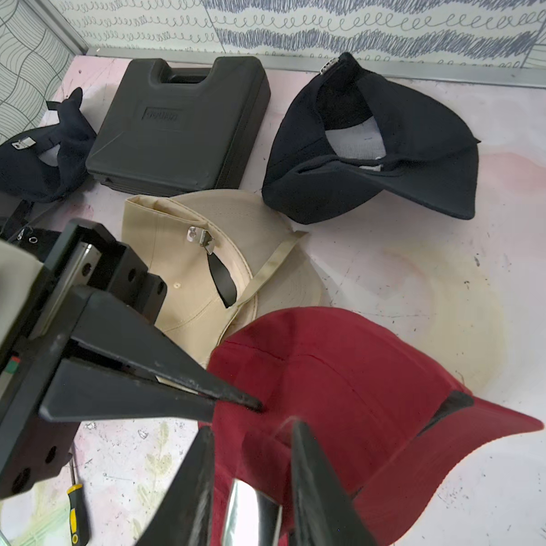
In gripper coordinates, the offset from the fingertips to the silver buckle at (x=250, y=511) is 0.0 cm to the right, 1.0 cm down and 1.3 cm back.
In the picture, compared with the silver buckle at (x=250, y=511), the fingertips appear higher.
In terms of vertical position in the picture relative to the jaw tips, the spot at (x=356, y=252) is further up.
